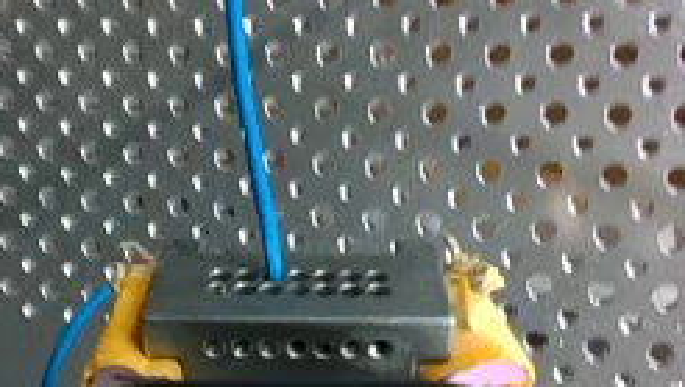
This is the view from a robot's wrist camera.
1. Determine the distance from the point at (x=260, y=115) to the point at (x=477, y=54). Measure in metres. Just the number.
0.08
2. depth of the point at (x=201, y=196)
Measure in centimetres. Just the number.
33
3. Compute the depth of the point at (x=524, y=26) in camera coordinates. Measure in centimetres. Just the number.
29
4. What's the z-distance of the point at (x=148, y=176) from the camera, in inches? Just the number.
13
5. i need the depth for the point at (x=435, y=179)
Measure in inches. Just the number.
12
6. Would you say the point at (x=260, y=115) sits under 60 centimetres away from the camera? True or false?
True
